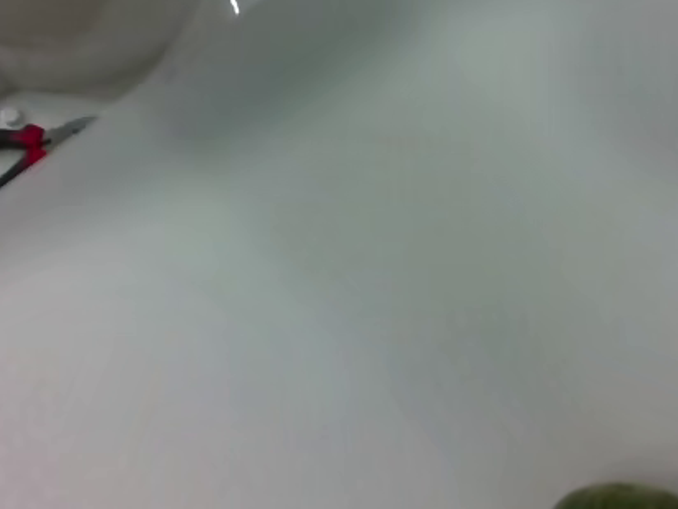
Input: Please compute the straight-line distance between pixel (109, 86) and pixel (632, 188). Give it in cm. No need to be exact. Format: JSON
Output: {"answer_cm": 55}
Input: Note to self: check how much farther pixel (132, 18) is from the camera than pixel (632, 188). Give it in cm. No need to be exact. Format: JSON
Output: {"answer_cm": 46}
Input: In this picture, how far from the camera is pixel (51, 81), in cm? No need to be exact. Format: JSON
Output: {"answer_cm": 69}
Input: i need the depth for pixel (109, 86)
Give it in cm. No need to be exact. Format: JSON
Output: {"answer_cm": 70}
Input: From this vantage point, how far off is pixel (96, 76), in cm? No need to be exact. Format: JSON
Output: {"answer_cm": 69}
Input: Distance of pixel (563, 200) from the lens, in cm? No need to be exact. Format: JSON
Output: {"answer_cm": 21}
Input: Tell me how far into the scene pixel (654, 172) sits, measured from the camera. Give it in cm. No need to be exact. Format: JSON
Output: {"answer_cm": 21}
